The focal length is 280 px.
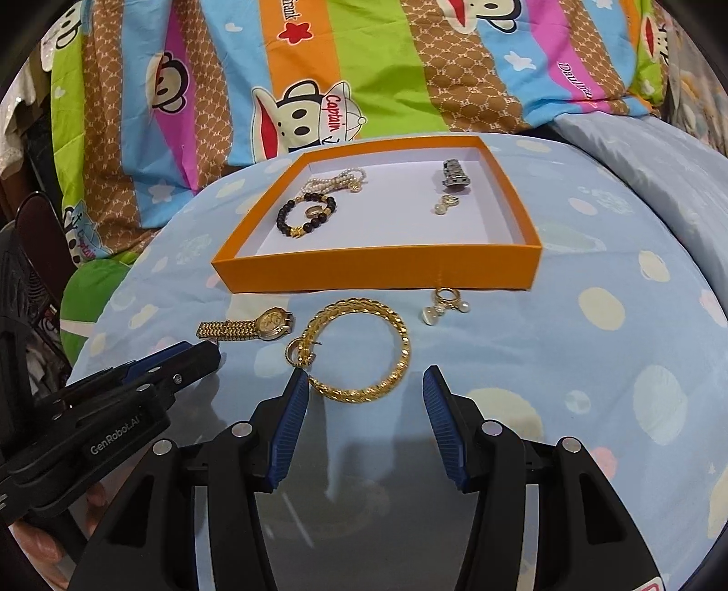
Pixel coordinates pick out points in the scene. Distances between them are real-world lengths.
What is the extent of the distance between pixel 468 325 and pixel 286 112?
0.480 metres

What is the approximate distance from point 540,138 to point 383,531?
0.536m

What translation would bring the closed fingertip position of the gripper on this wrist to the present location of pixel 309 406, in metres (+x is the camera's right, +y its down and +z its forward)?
(-0.029, 0.013, 0.002)

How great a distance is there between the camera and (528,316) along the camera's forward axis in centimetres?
13.7

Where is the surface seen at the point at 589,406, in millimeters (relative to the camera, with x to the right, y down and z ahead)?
(106, 48, 97)

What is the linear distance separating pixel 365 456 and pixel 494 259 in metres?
0.115

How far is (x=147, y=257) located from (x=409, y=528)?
41.9cm

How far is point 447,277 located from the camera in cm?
15.3

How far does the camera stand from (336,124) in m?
0.424

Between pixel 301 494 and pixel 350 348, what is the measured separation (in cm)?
7.9

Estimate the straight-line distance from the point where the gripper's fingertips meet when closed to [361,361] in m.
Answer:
0.016

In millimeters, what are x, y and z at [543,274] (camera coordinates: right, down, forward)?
(112, -20, 153)

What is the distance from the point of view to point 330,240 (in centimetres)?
21.8

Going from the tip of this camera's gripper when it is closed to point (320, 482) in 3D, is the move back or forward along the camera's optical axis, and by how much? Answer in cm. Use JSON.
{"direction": "back", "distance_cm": 2.4}

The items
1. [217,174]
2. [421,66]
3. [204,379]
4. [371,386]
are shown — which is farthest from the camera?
[217,174]

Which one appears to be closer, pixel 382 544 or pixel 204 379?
pixel 382 544

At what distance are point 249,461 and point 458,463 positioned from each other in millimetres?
59

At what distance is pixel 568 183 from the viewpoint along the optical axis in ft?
0.722

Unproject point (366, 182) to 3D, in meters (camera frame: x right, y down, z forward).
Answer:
(0.001, -0.128, 0.274)

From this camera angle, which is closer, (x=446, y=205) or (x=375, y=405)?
(x=375, y=405)

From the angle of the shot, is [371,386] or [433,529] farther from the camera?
[371,386]

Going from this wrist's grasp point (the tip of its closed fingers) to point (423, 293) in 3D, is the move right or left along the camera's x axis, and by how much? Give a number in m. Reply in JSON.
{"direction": "right", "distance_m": 0.033}

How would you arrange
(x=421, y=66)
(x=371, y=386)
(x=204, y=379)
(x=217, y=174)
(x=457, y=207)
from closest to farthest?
(x=371, y=386), (x=204, y=379), (x=457, y=207), (x=421, y=66), (x=217, y=174)

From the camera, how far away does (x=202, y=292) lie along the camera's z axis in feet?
0.702

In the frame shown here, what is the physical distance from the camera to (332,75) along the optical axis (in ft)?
1.269

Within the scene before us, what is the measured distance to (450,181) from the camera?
0.746 feet

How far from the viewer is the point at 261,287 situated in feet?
0.615
